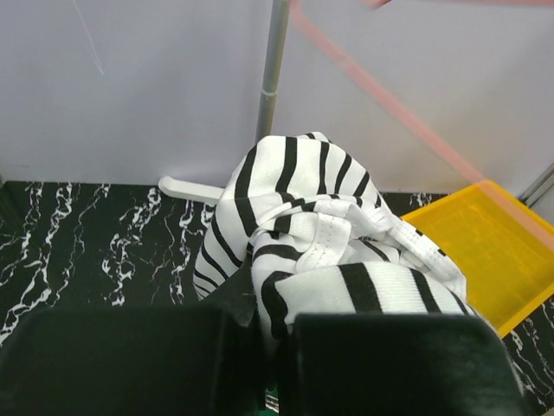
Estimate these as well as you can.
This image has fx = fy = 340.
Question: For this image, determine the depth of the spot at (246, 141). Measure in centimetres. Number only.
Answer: 63.7

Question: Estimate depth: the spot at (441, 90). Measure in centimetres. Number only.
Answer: 60.8

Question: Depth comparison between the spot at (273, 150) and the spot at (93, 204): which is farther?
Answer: spot at (93, 204)

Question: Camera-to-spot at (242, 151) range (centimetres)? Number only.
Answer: 65.3

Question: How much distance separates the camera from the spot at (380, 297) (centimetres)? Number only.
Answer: 7.2

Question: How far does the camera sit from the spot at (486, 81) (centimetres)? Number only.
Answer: 60.5

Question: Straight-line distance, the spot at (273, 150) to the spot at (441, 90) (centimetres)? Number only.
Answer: 58.9

